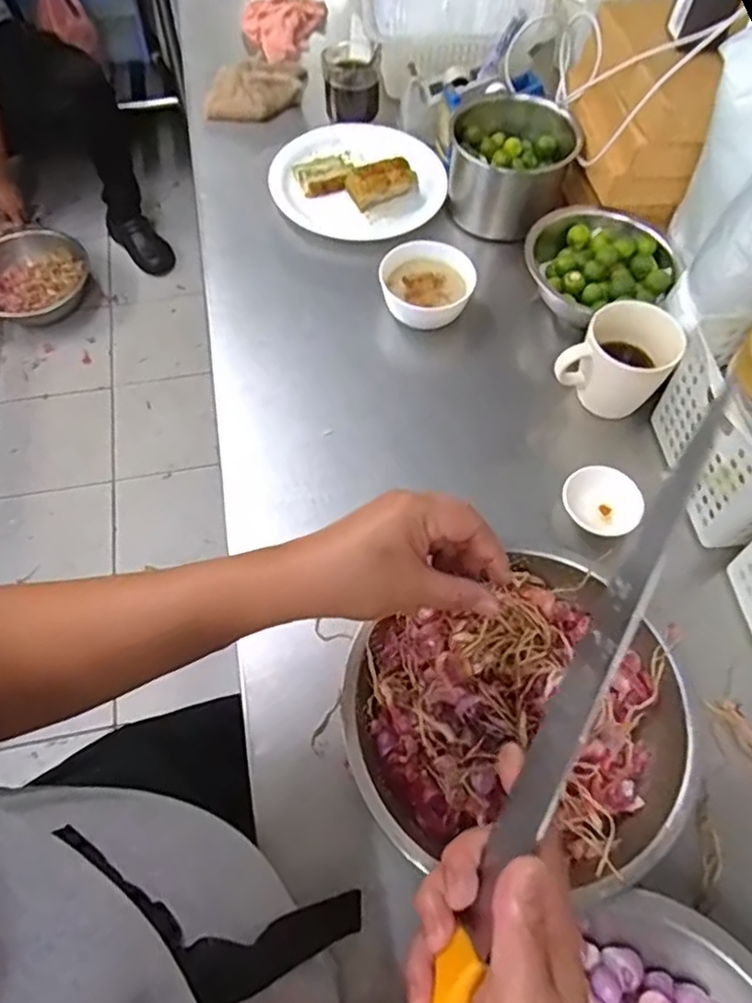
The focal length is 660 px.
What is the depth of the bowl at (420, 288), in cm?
76.9
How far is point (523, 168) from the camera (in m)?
0.786
